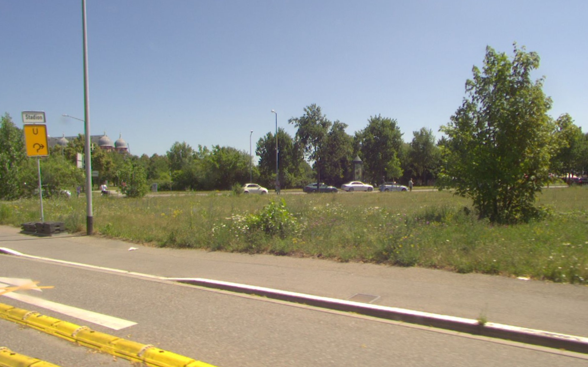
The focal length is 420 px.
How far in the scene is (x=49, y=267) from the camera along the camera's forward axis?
8311 mm

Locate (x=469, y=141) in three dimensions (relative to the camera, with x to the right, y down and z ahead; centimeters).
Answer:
(600, -139, 1392)

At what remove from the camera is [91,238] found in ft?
38.7

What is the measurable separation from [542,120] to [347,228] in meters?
6.03

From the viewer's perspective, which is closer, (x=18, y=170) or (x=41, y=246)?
(x=41, y=246)

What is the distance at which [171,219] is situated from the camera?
1512 centimetres

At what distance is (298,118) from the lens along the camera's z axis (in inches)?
2065

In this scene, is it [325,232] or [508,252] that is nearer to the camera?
[508,252]

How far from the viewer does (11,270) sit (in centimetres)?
804

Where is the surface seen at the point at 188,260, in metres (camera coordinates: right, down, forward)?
(-2.05, 1.46, 8.48)

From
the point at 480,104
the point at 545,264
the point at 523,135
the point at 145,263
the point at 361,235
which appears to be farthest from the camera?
the point at 480,104

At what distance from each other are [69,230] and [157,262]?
6.21 m

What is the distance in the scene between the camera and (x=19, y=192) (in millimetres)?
31547

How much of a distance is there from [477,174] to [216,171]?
65.1m

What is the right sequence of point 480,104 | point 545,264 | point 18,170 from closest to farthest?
1. point 545,264
2. point 480,104
3. point 18,170

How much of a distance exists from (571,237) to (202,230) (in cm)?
847

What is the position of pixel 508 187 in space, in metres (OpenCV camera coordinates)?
(6.70, 0.12, 12.68)

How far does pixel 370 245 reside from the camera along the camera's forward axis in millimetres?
8186

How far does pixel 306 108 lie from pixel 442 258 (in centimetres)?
4636

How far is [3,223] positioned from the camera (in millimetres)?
15900

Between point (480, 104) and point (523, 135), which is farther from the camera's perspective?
point (480, 104)

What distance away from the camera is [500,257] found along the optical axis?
6.49 meters

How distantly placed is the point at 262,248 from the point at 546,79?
32.4ft
